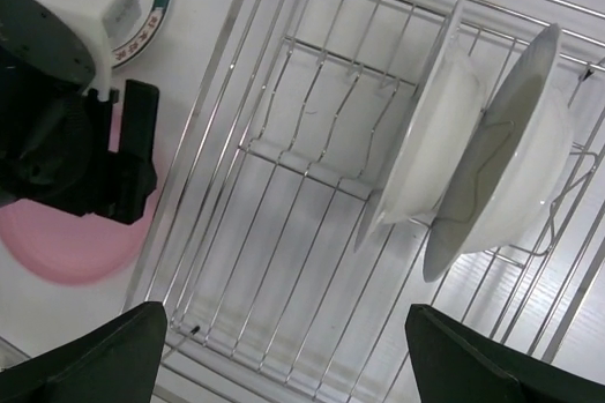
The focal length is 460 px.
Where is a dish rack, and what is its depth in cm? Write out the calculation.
Location: (288, 356)
Edges: (187, 123), (592, 279)
Size in the image = √((592 - 187)² + (279 - 123)²) = 434 px
True size ≈ 40.4 cm
Distance from the camera = focal length × true size / size in the image = 460 × 40.4 / 434 = 42.8 cm
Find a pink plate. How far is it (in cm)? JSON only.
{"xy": [67, 249], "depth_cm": 48.9}
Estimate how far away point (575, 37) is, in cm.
38.2
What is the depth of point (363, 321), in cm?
43.7
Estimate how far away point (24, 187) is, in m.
0.244
